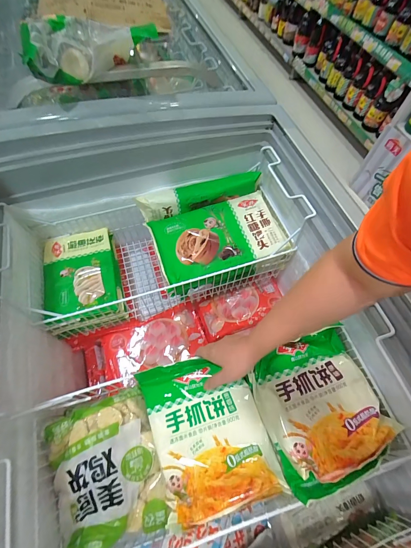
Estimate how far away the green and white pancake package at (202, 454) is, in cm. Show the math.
Opposite edges: (178, 362), (234, 511)
Actual span ≈ 29.7 cm
Apparent span = sqrt((234 - 178)^2 + (511 - 362)^2) = 159 px
Focal length ≈ 270 px
Distance from the camera = focal length * actual span / apparent span = 270 * 29.7 / 159 = 50.4 cm
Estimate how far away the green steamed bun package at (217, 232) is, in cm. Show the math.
Opposite edges: (157, 256), (277, 221)
Actual span ≈ 32.1 cm
Apparent span = sqrt((277 - 157)^2 + (256 - 221)^2) = 125 px
Distance from the camera = focal length * actual span / apparent span = 270 * 32.1 / 125 = 69.3 cm
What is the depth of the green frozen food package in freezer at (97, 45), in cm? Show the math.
Opposite edges: (20, 23), (158, 38)
Actual span ≈ 28.4 cm
Apparent span = sqrt((158 - 20)^2 + (38 - 23)^2) = 139 px
Distance from the camera = focal length * actual span / apparent span = 270 * 28.4 / 139 = 55.2 cm
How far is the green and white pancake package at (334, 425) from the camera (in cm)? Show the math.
Opposite edges: (278, 348), (358, 478)
Actual span ≈ 29.1 cm
Apparent span = sqrt((358 - 278)^2 + (478 - 348)^2) = 153 px
Distance from the camera = focal length * actual span / apparent span = 270 * 29.1 / 153 = 51.4 cm
